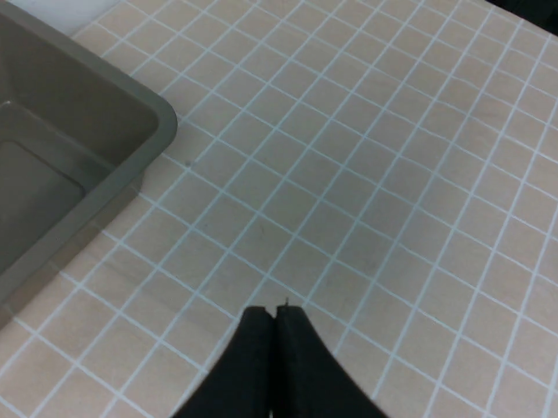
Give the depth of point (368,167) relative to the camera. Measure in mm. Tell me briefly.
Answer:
Estimated at 515 mm.
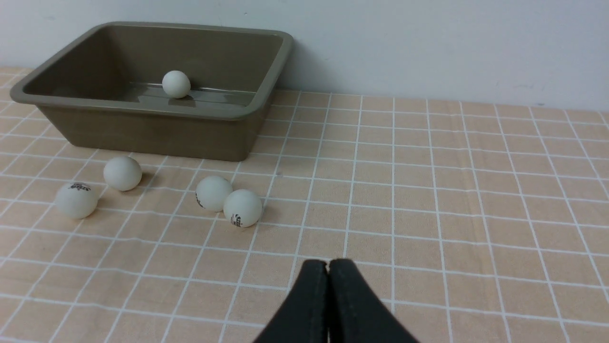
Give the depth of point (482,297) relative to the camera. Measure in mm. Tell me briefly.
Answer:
Estimated at 393 mm.
